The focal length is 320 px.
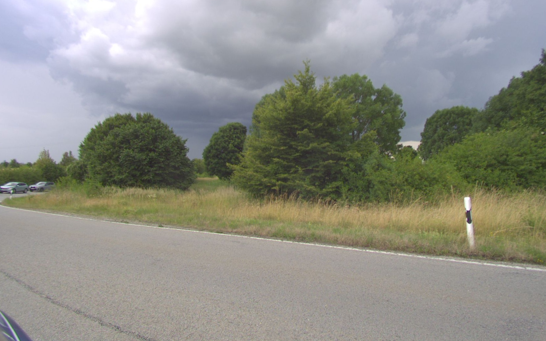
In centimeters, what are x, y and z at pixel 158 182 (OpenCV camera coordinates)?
(-986, 100, 2780)

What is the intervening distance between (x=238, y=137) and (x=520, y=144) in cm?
4044

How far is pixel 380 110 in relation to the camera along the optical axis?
20409mm

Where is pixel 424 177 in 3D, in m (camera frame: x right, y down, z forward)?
(7.32, 0.35, 15.82)

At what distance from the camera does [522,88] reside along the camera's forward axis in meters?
22.5

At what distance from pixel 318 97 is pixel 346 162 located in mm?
3115

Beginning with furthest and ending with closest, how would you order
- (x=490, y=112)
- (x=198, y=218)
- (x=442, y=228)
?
(x=490, y=112), (x=198, y=218), (x=442, y=228)

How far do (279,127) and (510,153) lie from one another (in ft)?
38.2

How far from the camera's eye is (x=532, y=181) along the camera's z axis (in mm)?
15238

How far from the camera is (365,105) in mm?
20977

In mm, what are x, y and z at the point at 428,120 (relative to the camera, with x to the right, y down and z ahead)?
(19231, -5989, 40236)

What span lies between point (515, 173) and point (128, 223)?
1712 centimetres

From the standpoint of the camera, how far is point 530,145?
16384mm

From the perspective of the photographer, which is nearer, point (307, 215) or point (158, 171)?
point (307, 215)

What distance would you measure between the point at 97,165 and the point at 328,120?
2128 centimetres

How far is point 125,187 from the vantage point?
86.1 feet

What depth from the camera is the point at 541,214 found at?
8012mm

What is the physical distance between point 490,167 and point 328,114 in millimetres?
8997

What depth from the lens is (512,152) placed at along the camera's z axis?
15865 millimetres

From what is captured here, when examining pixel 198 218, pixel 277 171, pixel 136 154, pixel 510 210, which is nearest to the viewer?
pixel 510 210

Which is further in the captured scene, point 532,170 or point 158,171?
point 158,171

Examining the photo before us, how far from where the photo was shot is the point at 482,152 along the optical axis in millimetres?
16923
